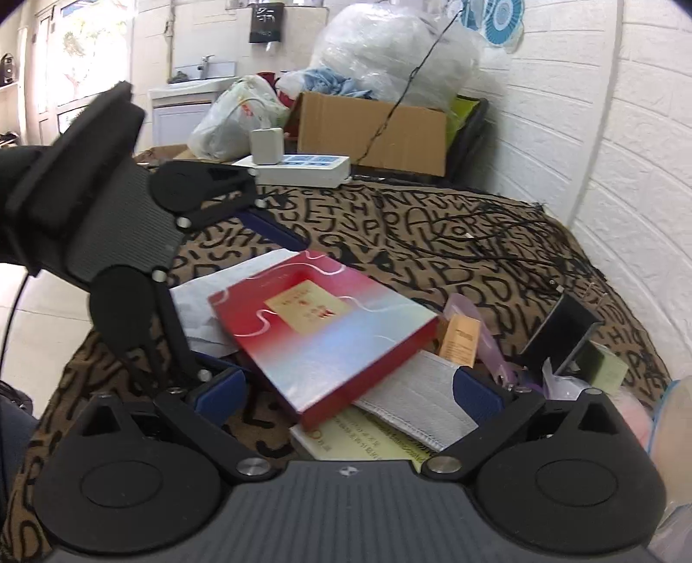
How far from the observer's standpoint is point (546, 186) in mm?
477

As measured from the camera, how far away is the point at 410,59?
1.766ft

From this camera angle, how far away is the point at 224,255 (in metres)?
0.277

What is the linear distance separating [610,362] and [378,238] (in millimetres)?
259

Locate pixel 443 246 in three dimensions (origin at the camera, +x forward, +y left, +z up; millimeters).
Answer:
(344, -100, 58)

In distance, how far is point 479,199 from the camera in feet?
1.526

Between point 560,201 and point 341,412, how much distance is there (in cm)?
50.6

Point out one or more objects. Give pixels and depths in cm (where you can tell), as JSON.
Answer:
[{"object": "grey mask", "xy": [414, 407]}, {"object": "letter-patterned bench", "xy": [389, 221], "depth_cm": 38.3}]

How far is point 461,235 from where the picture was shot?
366mm

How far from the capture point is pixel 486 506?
4.1 cm

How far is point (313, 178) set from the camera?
1.355 feet

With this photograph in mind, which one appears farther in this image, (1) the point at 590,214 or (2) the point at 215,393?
(1) the point at 590,214

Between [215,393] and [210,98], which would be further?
[210,98]

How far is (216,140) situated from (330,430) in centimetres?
72.0

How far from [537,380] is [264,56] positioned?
1595 millimetres

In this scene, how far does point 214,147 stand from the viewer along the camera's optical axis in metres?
0.645

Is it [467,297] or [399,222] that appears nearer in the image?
[467,297]

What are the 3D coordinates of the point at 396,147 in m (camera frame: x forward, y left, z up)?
(0.600, -0.088, 0.309)
